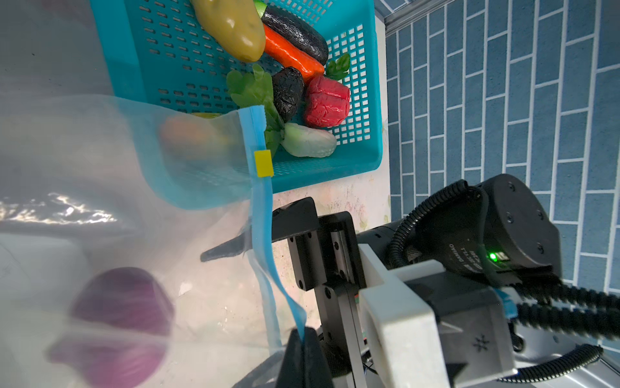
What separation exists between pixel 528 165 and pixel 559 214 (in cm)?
11.9

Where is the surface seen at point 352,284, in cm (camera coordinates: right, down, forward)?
(3.6, 4.7, 15.2)

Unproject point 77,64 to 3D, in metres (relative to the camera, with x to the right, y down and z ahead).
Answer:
(-0.195, -0.120, 0.189)

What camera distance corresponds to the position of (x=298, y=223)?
0.15m

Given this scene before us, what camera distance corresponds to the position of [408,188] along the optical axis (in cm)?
70.5

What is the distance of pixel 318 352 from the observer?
0.252ft

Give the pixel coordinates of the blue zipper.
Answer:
(262, 215)

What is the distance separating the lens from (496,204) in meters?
0.13

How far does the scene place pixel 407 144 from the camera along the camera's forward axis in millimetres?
684

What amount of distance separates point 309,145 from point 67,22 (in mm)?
255

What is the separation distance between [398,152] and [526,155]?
0.30 m

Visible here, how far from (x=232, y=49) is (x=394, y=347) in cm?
28.4

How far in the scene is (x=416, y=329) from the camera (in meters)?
0.08

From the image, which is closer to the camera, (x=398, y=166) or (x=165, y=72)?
(x=165, y=72)

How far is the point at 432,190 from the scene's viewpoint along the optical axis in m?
0.66

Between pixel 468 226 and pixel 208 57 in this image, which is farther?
pixel 208 57

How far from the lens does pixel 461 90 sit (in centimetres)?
56.9

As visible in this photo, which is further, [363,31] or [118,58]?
[363,31]
